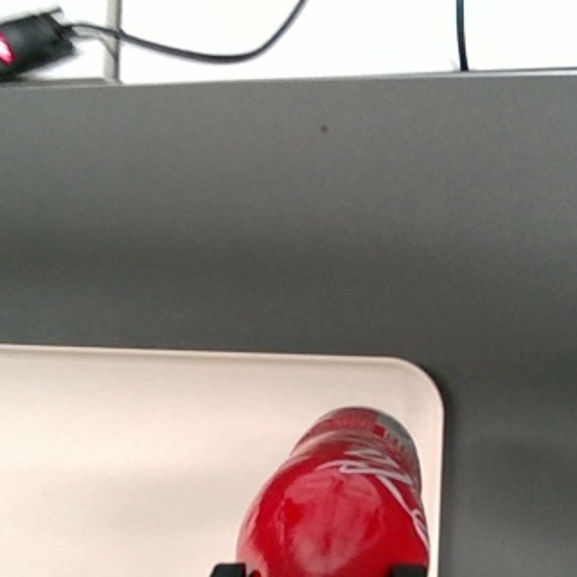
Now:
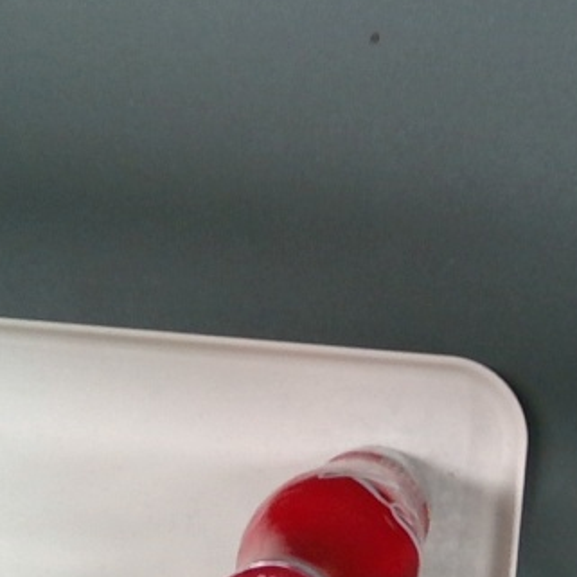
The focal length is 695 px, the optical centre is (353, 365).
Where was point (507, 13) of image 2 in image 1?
[418, 107]
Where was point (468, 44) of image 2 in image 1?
[390, 130]
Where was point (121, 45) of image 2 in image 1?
[140, 142]
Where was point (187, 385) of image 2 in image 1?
[203, 387]
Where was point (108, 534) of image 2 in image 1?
[153, 497]
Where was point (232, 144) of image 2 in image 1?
[225, 211]
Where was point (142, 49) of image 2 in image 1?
[156, 144]
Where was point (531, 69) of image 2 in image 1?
[436, 147]
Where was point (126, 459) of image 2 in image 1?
[163, 442]
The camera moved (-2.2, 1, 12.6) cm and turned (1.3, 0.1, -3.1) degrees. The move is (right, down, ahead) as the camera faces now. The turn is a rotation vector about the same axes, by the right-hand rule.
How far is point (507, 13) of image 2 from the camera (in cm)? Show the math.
In image 1: (418, 107)
Lens distortion: small
Corrected for the turn = (418, 107) rotated by (-1.3, -0.1, 3.1) degrees = (430, 129)
Disparity in y = 129 - 13 = 116 px
Pixels from centre = 129 - 365 = -236 px
Depth = (focal length · move down - pixels from centre · move ahead) / disparity = (695 · 1 - (-236) · 12.6) / 116 = (695 - (-2973.6)) / 116 = 3668.6 / 116 = 31.6 cm
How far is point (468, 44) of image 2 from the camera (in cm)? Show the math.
In image 1: (390, 130)
Lens distortion: small
Corrected for the turn = (390, 130) rotated by (-1.3, -0.1, 3.1) degrees = (401, 150)
Disparity in y = 150 - 44 = 106 px
Pixels from centre = 150 - 365 = -215 px
Depth = (focal length · move down - pixels from centre · move ahead) / disparity = (695 · 1 - (-215) · 12.6) / 106 = (695 - (-2709)) / 106 = 3404 / 106 = 32.1 cm
